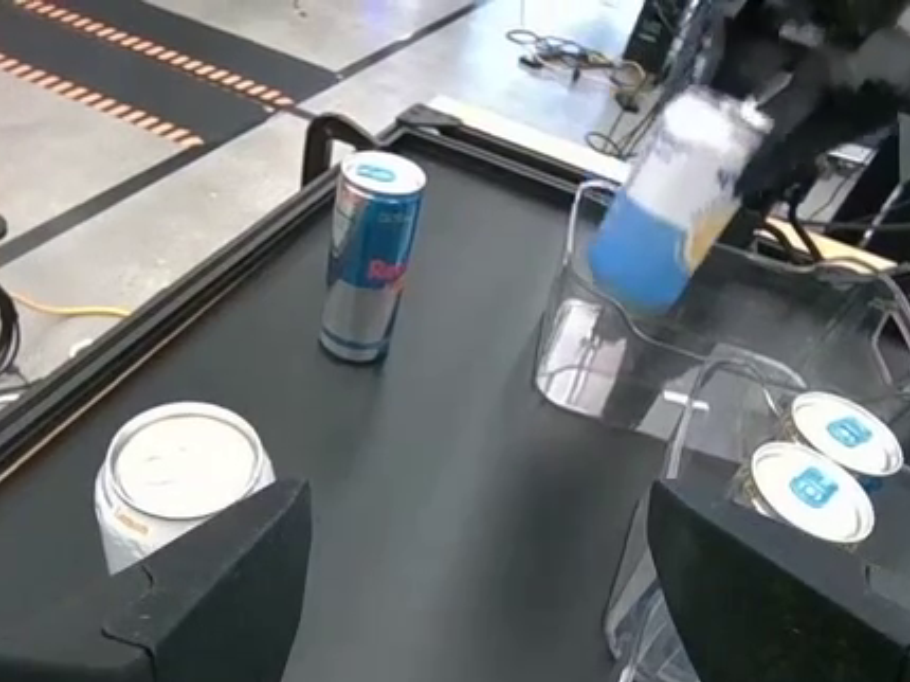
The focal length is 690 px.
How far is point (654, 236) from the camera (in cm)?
39.3
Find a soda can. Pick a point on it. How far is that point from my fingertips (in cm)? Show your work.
Where the fingertips would meet: pixel (492, 507), depth ≈ 11.0 cm
Soda can: pixel (377, 198), depth ≈ 41.0 cm
Forward = object depth - fingertip depth = 41.0 - 11.0 = 30.0 cm
Right of the fingertips ≈ -4.1 cm
Down from the fingertips ≈ -13.3 cm
Straight-line distance = sqrt(forward^2 + right^2 + down^2) = sqrt(30.0^2 + (-4.1)^2 + (-13.3)^2) = 33.1 cm
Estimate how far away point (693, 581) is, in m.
0.092
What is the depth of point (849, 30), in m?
0.307
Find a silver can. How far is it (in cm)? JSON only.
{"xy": [830, 424], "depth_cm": 31.7}
